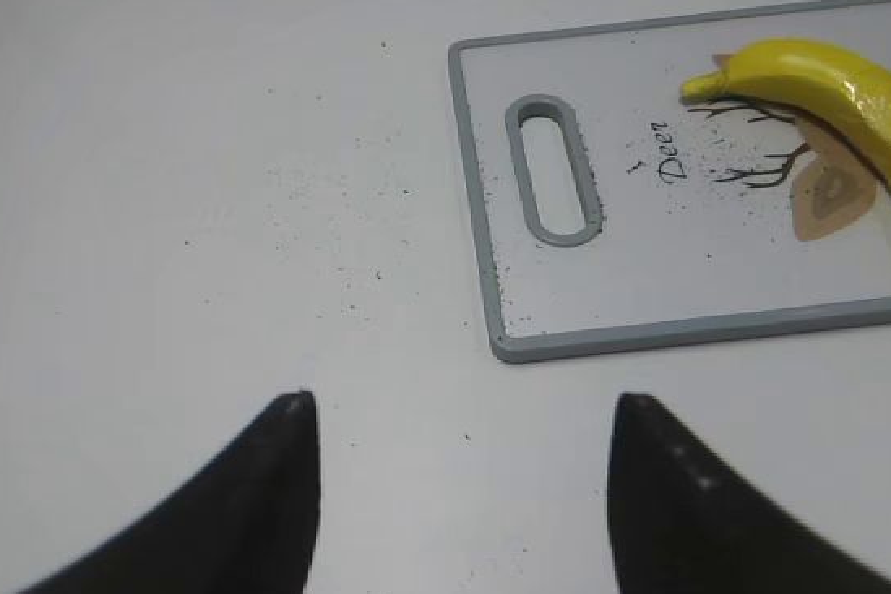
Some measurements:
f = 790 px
> Give the along-axis distance from the fingertip plane to the board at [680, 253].
1) 12.7 centimetres
2) 55.1 centimetres
3) 26.4 centimetres
3)
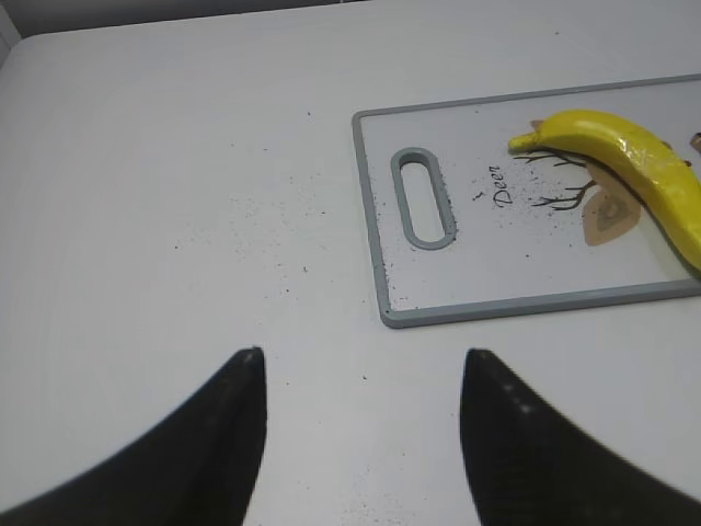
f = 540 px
> Give the along-axis distance from the fingertip plane to the banana.
1) 75.1 centimetres
2) 122.7 centimetres
3) 28.2 centimetres
4) 46.0 centimetres
3)
